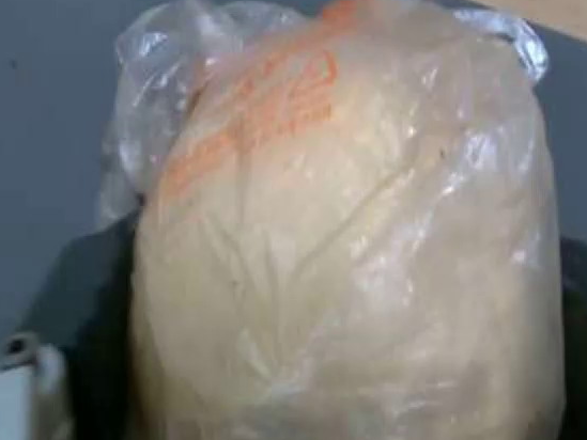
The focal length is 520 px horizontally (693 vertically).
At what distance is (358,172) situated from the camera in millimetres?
83

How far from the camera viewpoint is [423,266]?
0.267ft

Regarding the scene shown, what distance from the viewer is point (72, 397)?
0.275 ft

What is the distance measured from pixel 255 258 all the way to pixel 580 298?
0.061 metres

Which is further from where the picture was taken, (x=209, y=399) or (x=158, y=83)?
(x=158, y=83)

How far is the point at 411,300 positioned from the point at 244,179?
31 mm

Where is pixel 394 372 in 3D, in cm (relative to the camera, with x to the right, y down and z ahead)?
(1.5, 1.7, 7.9)

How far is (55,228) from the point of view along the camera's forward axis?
139mm

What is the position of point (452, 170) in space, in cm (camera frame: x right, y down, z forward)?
(2.5, -0.6, 8.4)

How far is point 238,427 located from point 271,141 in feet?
0.116

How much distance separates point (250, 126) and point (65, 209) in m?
0.076

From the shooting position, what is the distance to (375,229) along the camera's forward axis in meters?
0.081

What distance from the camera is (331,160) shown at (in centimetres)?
8.4

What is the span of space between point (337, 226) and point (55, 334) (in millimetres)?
48

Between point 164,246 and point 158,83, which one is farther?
point 158,83

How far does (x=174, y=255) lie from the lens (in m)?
0.090

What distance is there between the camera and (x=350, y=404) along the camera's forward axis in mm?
79

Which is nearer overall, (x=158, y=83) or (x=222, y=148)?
(x=222, y=148)

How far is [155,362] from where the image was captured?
90 mm

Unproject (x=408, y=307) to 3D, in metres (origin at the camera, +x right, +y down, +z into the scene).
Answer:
(0.018, 0.010, 0.080)
